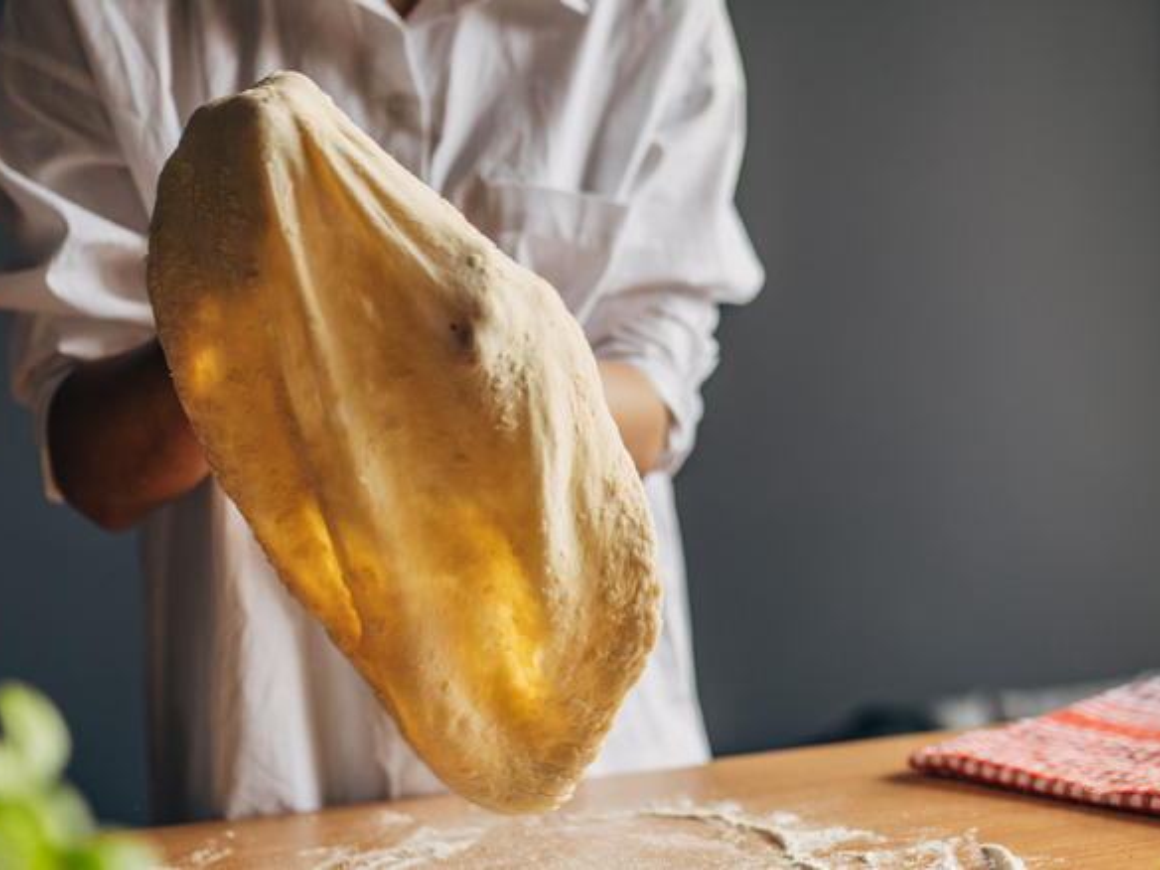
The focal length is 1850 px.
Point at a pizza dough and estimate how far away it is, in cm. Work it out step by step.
Location: (406, 437)
Opposite edges: (215, 104), (584, 765)
Apparent size = sqrt((584 - 215)^2 + (765 - 104)^2) = 757 px
Actual size ≈ 40.0 cm
Distance = focal length * actual size / apparent size = 1850 * 40.0 / 757 = 97.8 cm
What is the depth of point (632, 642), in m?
1.01
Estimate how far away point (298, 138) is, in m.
0.94
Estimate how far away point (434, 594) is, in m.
1.00
